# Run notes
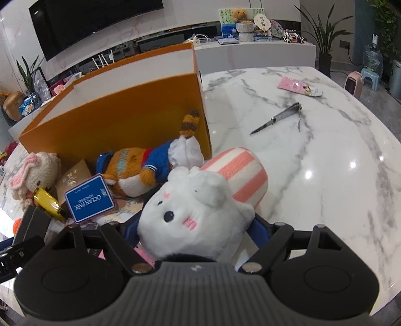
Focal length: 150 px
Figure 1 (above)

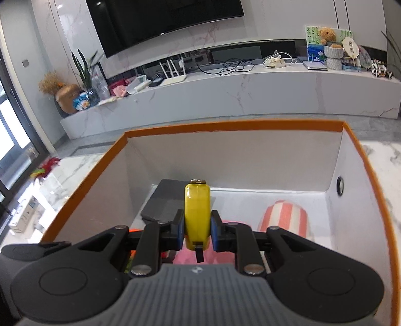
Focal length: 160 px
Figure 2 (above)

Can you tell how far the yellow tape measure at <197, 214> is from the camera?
0.115m
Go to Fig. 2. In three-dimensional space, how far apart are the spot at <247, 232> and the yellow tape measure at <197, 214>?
0.045m
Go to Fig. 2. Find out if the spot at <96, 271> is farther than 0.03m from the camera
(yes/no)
yes
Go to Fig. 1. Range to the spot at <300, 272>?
0.044m
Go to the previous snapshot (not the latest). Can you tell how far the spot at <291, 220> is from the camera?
0.130m
